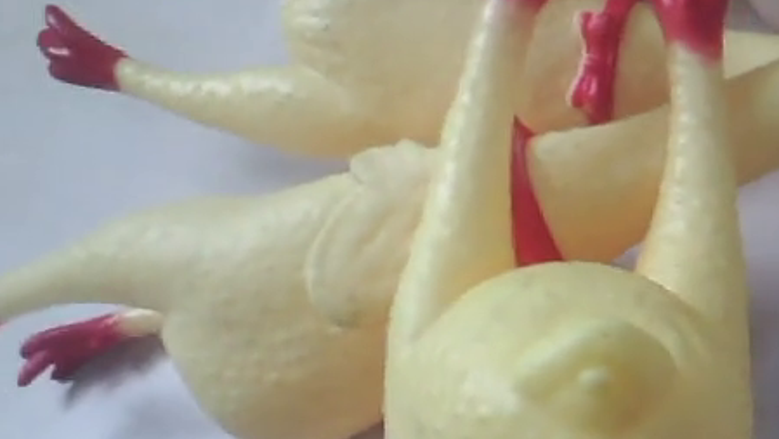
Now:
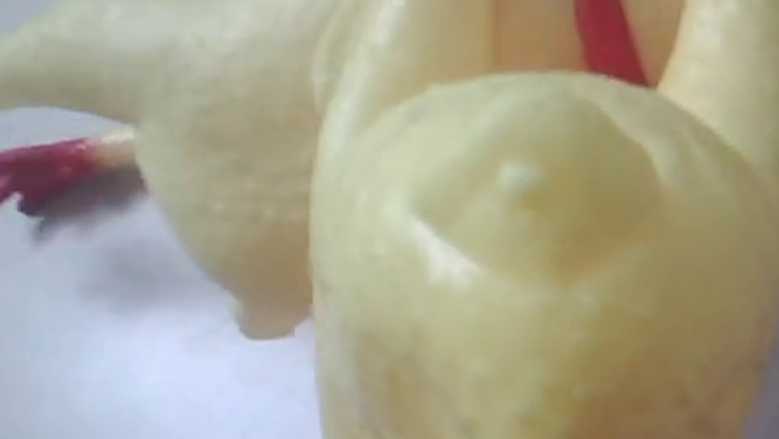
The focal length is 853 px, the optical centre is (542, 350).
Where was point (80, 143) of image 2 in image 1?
[108, 318]
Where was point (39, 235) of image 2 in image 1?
[69, 396]
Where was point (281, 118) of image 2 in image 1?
[280, 306]
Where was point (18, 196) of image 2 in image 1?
[52, 367]
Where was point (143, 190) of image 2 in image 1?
[159, 353]
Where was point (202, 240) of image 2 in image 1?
[217, 400]
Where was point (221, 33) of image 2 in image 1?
[233, 246]
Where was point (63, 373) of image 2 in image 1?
out of view
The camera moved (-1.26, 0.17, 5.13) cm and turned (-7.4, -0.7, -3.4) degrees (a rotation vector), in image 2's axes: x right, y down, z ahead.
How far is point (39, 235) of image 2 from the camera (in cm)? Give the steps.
In image 1: (69, 396)
Lens distortion: small
Without the rotation = (69, 396) rotated by (7.4, 0.7, 3.4) degrees = (82, 258)
Disparity in x = 82 - 39 = 43 px
Pixels from centre = 82 - 542 = -460 px
Depth = (focal length * move right - pixels from centre * move ahead) / disparity = (853 * (-1.26) - (-460) * 5.13) / 43 = (-1074.78 - (-2359.8)) / 43 = 1285.02 / 43 = 29.9 cm
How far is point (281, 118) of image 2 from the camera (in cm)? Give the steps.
In image 1: (280, 306)
Lens distortion: small
Without the rotation = (280, 306) rotated by (7.4, 0.7, 3.4) degrees = (294, 179)
Disparity in y = 179 - 118 = 61 px
Pixels from centre = 179 - 350 = -171 px
Depth = (focal length * move down - pixels from centre * move ahead) / disparity = (853 * 0.17 - (-171) * 5.13) / 61 = (145.01 - (-877.23)) / 61 = 1022.24 / 61 = 16.8 cm
